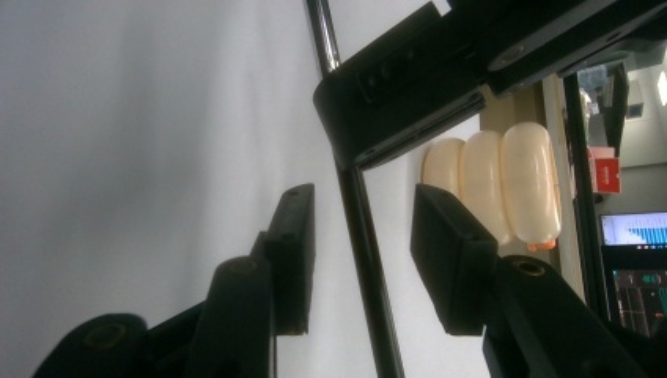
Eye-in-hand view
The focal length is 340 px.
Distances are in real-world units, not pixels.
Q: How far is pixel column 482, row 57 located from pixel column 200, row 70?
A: ~0.099 m.
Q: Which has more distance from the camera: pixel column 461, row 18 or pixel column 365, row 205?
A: Pixel column 365, row 205.
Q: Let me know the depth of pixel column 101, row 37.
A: ~0.101 m.
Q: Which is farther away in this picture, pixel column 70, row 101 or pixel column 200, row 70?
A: Pixel column 200, row 70.
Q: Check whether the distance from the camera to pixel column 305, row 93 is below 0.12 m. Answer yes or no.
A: No.
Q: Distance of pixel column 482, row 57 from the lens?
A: ~0.077 m.
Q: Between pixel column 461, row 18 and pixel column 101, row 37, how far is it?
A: ~0.101 m.
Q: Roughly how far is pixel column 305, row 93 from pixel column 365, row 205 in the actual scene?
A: ~0.099 m.
